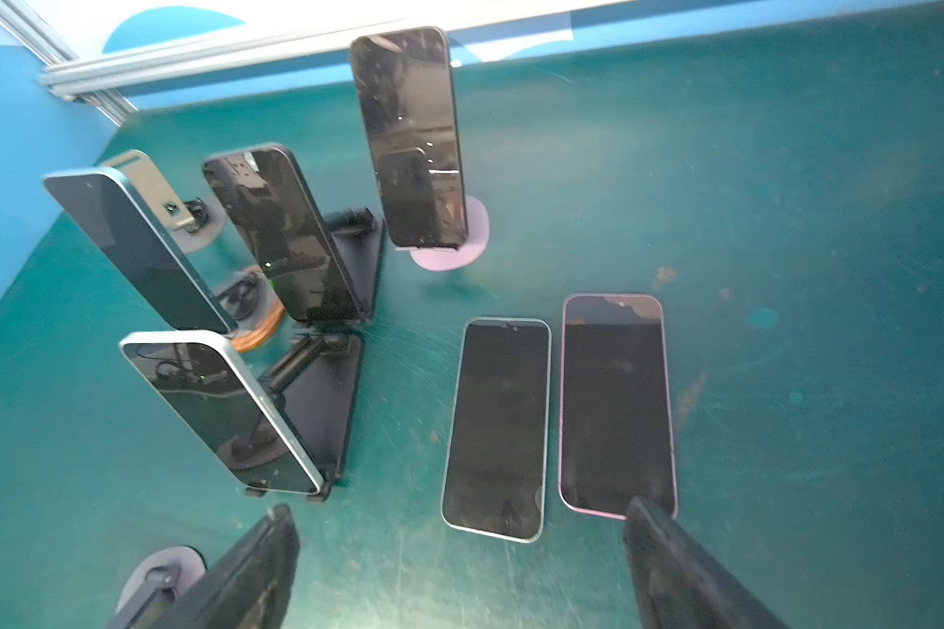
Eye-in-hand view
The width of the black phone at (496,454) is 0.072 m.
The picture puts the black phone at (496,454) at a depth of 0.275 m.
